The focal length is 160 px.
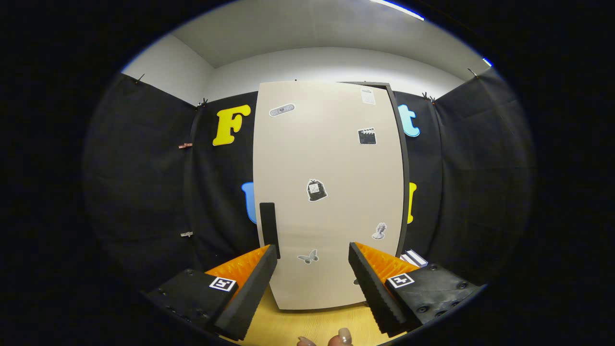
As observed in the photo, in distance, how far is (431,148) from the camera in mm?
779

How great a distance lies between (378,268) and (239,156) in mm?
876

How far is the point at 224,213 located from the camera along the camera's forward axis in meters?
0.787

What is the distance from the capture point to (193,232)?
2.566 ft

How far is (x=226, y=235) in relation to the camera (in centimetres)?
78.1

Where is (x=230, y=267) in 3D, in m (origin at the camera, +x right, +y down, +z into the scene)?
(-0.063, 0.079, 0.092)

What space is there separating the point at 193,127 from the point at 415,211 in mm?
1594

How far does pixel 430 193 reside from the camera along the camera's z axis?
2.531 feet

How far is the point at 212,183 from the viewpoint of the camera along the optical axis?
80.4cm

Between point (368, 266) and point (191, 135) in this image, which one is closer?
point (368, 266)

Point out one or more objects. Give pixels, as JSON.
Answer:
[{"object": "light wooden floor", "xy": [317, 324]}, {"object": "dark vertical handle", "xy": [268, 228]}, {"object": "shoe cabinet door", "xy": [331, 163]}]

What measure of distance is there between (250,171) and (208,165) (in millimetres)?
304

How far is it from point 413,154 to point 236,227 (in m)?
1.135

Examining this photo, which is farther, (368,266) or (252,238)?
(252,238)

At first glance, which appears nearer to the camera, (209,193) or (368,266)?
(368,266)

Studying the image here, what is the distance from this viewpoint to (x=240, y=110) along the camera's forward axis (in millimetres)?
840

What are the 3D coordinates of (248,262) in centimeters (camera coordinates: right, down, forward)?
(-5.2, 8.0, 10.8)

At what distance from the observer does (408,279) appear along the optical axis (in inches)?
2.42
